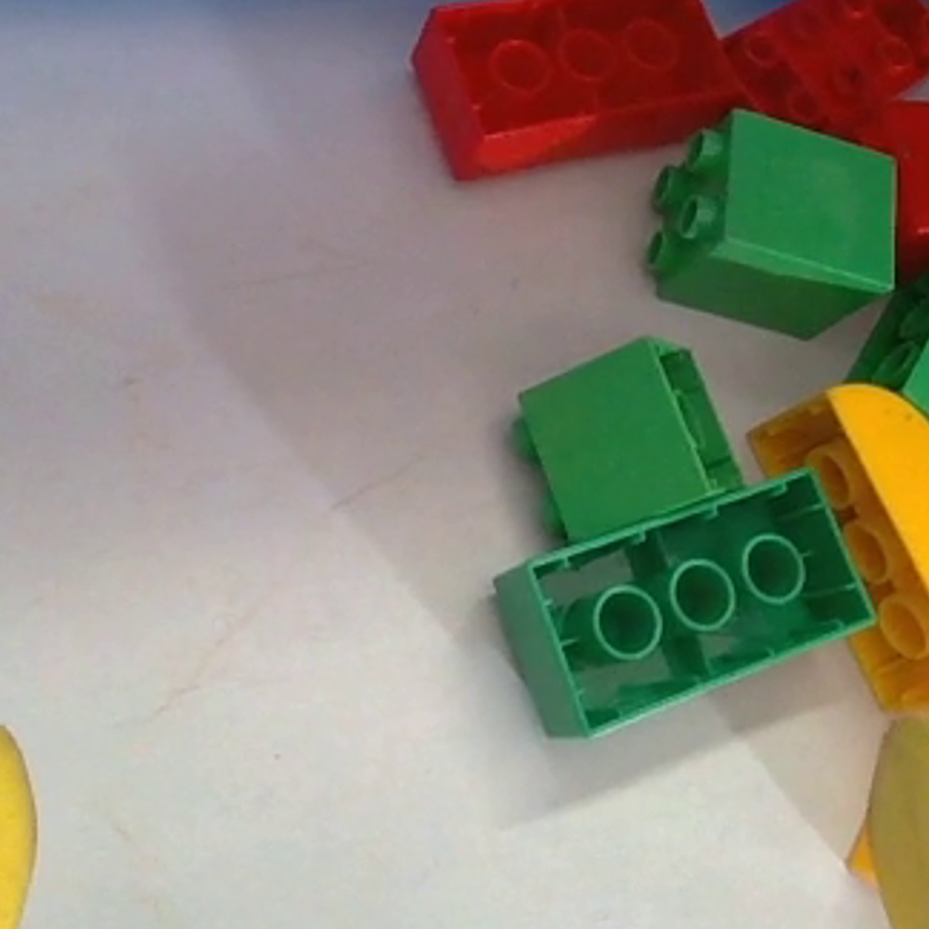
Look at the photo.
<question>Suppose a light puff of air blows the green lego at column 778, row 213 slightly toward the camera's right. Do the green lego at column 778, row 213 and the red lego at column 586, row 70 end up closer together or further apart?</question>
<answer>further apart</answer>
<question>From the camera's view, which side of the green lego at column 778, row 213, left or right, is farther from the gripper?</question>
<answer>right</answer>
